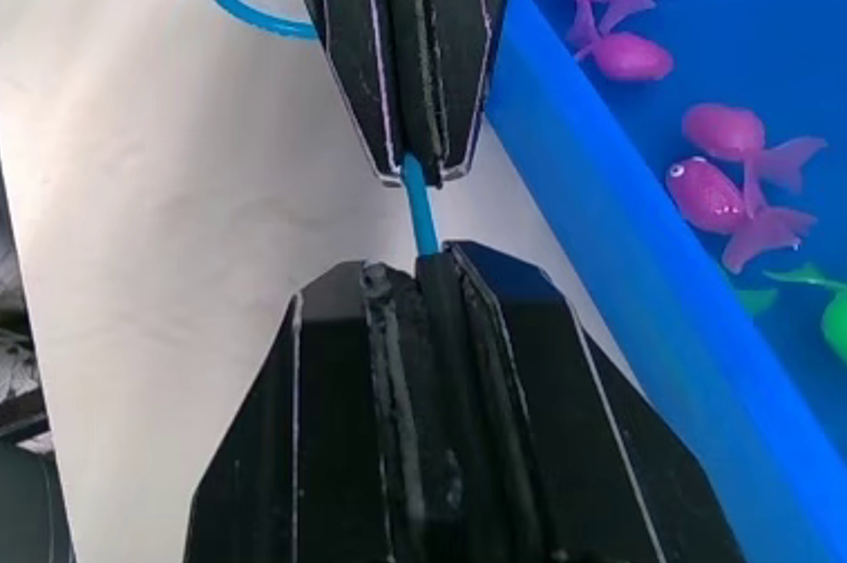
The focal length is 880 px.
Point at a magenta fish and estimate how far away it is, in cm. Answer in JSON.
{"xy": [624, 56], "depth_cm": 26.1}
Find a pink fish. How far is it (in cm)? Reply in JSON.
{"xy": [705, 195], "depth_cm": 23.5}
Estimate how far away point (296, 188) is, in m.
0.290
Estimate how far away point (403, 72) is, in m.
0.107
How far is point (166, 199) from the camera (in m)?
0.298
